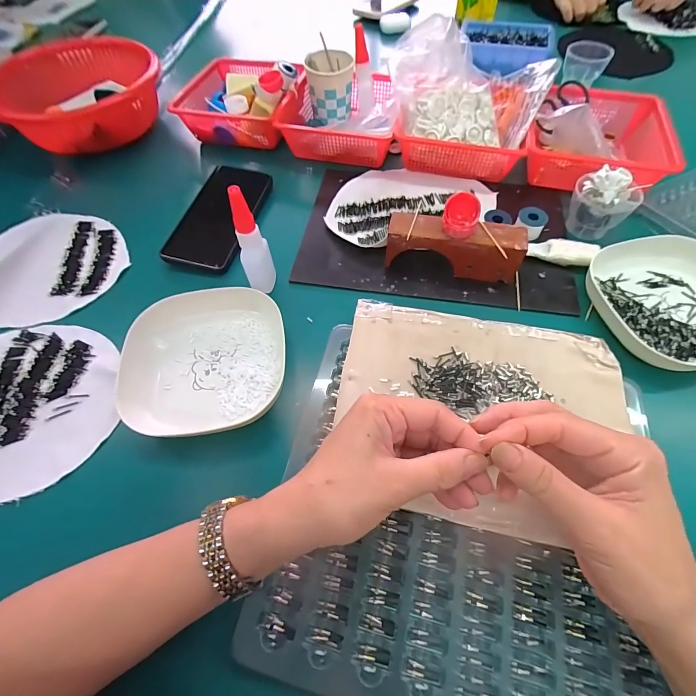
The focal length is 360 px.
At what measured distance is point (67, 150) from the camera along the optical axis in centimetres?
47.7

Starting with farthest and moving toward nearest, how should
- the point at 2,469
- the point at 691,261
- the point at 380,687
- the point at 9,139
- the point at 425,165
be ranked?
the point at 9,139
the point at 425,165
the point at 691,261
the point at 2,469
the point at 380,687

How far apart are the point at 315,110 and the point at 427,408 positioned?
0.475m

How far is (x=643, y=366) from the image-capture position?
1.087ft

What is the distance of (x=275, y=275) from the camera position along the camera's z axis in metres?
0.394

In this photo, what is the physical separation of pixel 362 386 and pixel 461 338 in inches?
4.04

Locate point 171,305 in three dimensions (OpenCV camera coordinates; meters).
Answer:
(-0.170, -0.041, 0.347)

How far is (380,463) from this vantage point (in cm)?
20.3

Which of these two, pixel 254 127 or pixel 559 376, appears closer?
pixel 559 376

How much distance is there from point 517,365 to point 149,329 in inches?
13.16

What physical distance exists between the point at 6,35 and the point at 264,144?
64.5 cm

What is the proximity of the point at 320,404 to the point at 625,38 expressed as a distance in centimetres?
89.6

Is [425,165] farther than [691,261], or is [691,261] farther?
[425,165]

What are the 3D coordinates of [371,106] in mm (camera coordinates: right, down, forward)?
(32, -337, 505)

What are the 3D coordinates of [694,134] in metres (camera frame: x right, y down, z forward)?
(0.890, -0.547, 0.925)

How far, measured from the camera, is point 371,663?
22.6 cm

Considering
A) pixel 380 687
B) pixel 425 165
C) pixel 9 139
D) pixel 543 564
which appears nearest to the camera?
pixel 380 687

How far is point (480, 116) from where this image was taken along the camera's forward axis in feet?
1.386

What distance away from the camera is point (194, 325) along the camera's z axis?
355 millimetres

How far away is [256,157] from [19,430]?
1.449ft

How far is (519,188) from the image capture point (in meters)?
0.455

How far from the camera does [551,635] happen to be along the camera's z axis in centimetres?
22.8

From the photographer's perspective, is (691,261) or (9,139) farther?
(9,139)
